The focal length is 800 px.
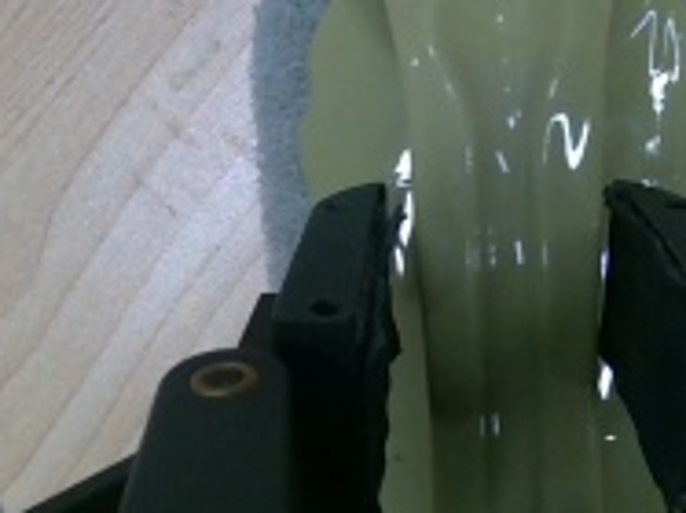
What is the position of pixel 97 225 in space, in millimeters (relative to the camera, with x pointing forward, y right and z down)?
(162, -48, -6)

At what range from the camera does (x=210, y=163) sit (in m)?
0.154

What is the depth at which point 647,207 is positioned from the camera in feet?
0.298

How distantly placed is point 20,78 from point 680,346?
13.2 cm

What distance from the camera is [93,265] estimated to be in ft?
0.538

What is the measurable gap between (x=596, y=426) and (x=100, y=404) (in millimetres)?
112

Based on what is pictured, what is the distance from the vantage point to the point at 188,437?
0.067 m

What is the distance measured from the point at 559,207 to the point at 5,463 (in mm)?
141

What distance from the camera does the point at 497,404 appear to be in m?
0.094

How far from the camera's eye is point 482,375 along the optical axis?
0.094 metres

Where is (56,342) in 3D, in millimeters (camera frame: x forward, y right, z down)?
(170, -58, 17)

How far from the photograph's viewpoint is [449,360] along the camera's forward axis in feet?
0.308

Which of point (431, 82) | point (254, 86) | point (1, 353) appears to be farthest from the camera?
point (1, 353)

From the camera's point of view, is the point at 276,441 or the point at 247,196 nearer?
the point at 276,441

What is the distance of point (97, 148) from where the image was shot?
6.20 inches

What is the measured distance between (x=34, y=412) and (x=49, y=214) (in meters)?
0.043

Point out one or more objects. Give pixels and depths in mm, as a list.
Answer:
- scrubber (522, 111): 87 mm

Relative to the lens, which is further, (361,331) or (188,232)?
(188,232)
